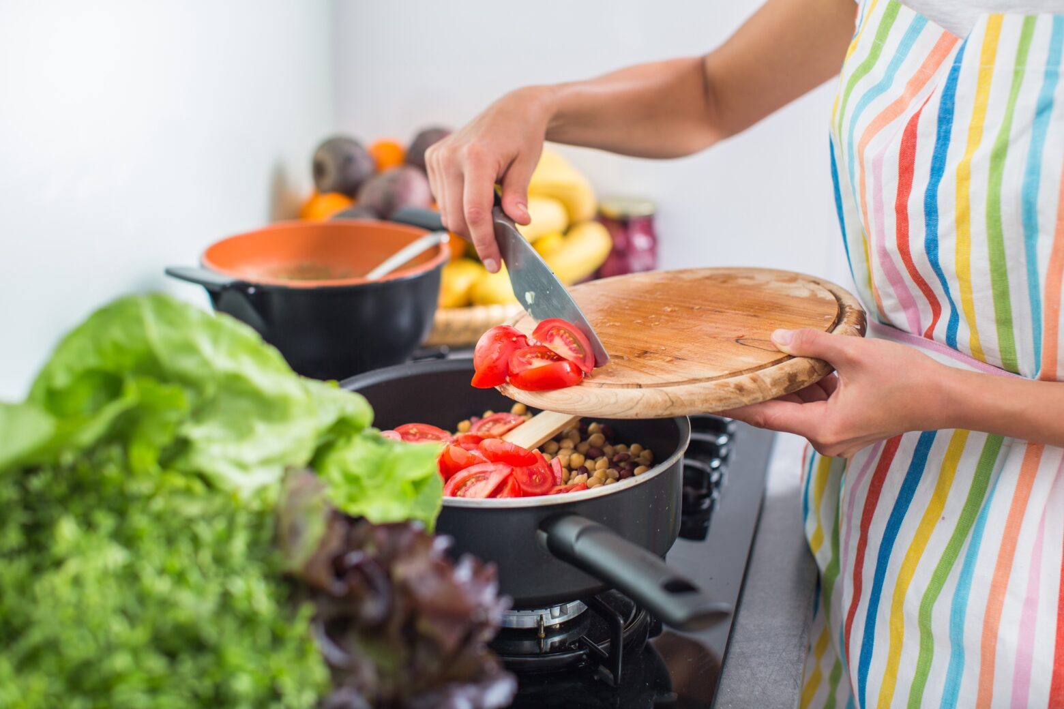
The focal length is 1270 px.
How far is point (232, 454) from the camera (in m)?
0.706
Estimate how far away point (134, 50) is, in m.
1.162
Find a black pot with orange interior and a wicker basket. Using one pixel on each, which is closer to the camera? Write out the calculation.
Black pot with orange interior: at (326, 292), depth: about 112.3 cm
Wicker basket: at (467, 323), depth: about 138.4 cm
Comparison: 112.3 < 138.4
Closer: black pot with orange interior
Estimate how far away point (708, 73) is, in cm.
118.9
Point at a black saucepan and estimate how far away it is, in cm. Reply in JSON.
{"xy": [558, 522], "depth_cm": 79.8}
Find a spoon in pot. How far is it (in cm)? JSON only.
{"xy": [406, 254], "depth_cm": 123.9}
